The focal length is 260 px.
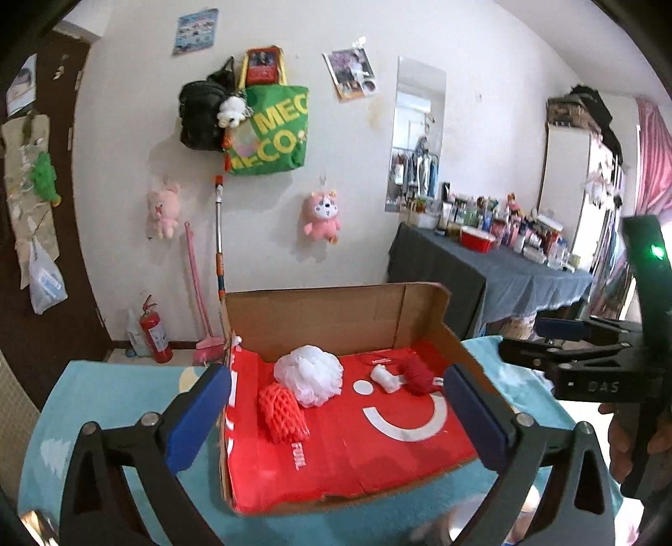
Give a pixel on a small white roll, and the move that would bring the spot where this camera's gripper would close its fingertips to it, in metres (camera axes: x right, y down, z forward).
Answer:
[384,376], offset (0.077, 0.099, 0.257)

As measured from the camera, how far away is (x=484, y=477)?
0.238m

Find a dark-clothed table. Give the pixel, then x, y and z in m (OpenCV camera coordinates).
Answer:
(482,269), at (0.531, -0.082, 0.827)

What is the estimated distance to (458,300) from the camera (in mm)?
886

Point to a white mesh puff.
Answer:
(308, 373)

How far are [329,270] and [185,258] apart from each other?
2.518 feet

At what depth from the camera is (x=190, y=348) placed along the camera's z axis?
1.404 metres

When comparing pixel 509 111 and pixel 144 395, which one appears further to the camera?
pixel 509 111

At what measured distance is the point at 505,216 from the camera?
1278 millimetres

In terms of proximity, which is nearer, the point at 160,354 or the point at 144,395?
the point at 144,395

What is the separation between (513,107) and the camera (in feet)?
3.504

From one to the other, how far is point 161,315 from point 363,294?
1368mm

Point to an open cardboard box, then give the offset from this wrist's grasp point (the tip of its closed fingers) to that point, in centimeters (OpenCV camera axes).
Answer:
(336, 318), offset (0.0, 0.9, 28.0)

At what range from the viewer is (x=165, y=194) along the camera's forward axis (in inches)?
35.96

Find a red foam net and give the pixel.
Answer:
(281, 413)

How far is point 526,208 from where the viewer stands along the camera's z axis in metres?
1.462

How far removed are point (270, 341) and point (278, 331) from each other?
0.076ft

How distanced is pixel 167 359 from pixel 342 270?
118.7cm

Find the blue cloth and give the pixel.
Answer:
(117, 403)

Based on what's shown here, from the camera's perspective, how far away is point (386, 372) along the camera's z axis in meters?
0.392

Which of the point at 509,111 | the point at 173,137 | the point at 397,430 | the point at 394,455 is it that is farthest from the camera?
the point at 509,111

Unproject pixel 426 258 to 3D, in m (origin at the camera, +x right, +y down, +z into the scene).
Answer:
(0.397, -0.144, 1.091)

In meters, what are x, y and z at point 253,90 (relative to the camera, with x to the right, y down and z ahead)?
(-0.318, -0.766, 0.719)
